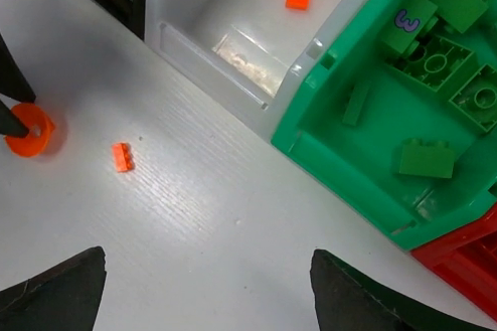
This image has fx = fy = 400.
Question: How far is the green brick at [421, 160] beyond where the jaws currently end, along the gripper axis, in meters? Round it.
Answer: 0.11

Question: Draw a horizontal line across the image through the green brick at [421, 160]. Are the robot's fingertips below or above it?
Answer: below

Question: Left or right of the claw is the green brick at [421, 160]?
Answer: right

